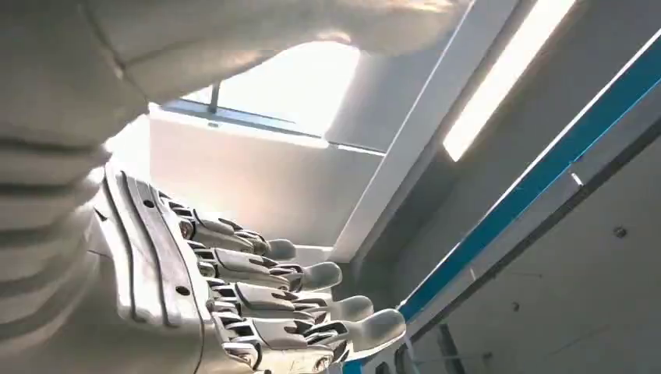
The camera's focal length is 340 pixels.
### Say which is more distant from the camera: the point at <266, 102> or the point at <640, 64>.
the point at <266, 102>

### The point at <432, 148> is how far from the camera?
3.7 m

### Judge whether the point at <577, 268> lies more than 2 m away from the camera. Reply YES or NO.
YES

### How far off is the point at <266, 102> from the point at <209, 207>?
1.5 m

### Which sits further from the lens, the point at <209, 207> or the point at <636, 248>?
the point at <209, 207>

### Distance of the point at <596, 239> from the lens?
2.3 m

